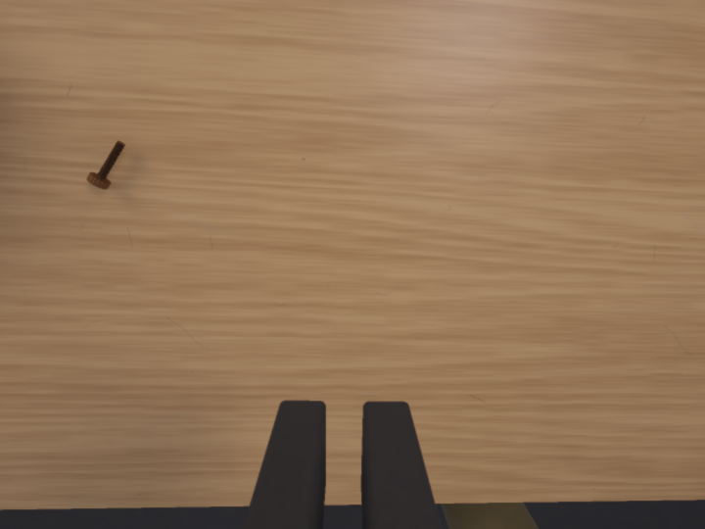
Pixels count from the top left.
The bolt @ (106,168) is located 22.9 cm from the end effector's fingertips.
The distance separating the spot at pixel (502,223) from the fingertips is 21.5 cm.
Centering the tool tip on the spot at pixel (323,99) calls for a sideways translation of 1.4 cm left.
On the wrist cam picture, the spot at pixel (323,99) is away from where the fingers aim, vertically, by 10.4 cm up.
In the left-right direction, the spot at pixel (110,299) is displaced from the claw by 15.8 cm left.
